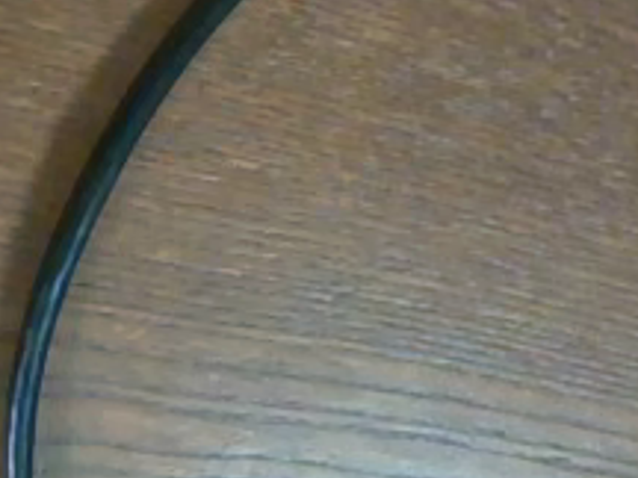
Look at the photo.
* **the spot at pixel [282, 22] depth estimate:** 16.4 cm
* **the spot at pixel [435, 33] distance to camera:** 17.4 cm
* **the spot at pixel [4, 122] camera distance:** 15.1 cm
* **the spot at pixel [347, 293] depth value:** 17.7 cm
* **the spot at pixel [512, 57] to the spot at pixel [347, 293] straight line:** 5.0 cm
